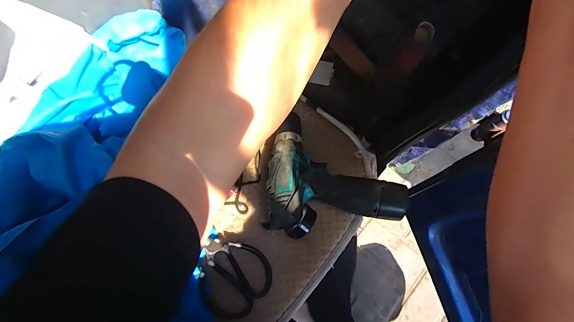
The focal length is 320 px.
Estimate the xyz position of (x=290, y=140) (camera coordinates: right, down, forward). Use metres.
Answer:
(0.006, -0.032, 0.483)

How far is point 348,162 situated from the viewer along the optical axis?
50.1 centimetres

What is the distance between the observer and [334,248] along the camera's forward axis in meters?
0.446

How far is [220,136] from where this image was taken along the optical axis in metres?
0.227

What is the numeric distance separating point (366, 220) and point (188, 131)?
29.58 inches

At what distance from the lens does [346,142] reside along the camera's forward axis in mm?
517

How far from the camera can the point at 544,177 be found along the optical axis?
0.552 ft

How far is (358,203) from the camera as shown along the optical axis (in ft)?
1.433

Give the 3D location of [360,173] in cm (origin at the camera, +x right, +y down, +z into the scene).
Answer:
(11.2, 1.9, 48.8)

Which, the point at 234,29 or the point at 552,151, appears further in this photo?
the point at 234,29

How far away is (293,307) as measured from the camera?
0.408 meters

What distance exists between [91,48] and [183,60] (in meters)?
0.205

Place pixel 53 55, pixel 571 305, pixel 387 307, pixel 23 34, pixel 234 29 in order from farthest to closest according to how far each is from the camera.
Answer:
pixel 387 307 → pixel 53 55 → pixel 23 34 → pixel 234 29 → pixel 571 305

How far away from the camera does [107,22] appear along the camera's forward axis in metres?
0.461

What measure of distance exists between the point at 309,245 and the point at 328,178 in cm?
9.9

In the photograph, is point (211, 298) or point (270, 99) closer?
point (270, 99)

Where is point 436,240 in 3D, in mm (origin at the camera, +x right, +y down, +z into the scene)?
(217, 116, 461)

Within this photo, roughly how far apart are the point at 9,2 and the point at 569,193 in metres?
0.512

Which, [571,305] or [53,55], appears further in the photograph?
[53,55]

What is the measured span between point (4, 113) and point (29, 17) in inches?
5.24

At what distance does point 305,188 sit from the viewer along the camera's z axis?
0.450 m

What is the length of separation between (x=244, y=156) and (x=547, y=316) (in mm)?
206

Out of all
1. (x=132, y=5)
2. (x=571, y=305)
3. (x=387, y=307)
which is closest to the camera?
(x=571, y=305)
